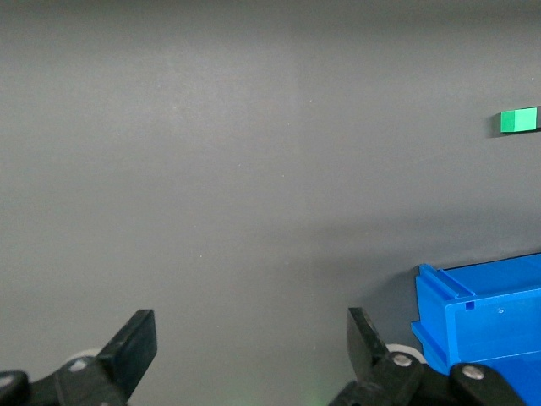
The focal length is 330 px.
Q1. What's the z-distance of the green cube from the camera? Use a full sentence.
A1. In this image, the depth of the green cube is roughly 53.7 centimeters.

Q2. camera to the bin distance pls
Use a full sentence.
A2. The camera sees the bin at a depth of 63.3 centimeters.

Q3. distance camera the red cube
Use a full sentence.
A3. I'd need a view that shows the red cube, and this one doesn't.

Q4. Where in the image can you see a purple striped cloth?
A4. There isn't a purple striped cloth in this view.

